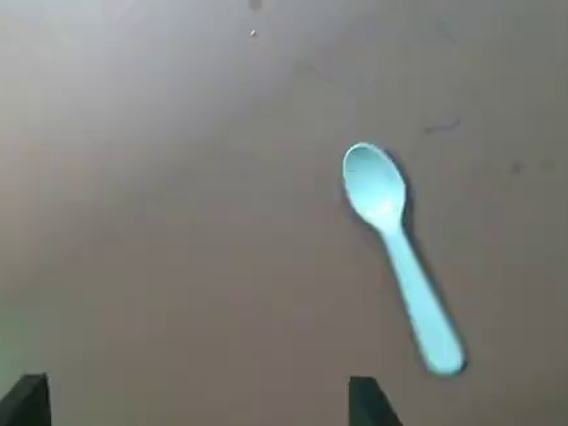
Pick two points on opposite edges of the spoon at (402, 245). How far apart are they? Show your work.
Physical size: about 15.7 cm
Edge pixels: (355, 146), (461, 370)
Apparent size = sqrt((461 - 355)^2 + (370 - 146)^2) = 248 px
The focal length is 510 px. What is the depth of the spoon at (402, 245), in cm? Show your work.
Depth = focal length * physical size / apparent size = 510 * 15.7 / 248 = 32.3 cm
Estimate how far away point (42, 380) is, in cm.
14.5
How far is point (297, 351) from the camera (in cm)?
35.9
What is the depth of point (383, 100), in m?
0.30
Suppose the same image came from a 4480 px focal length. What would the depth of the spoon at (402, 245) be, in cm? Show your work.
Depth = focal length * physical size / apparent size = 4480 * 15.7 / 248 = 283.6 cm
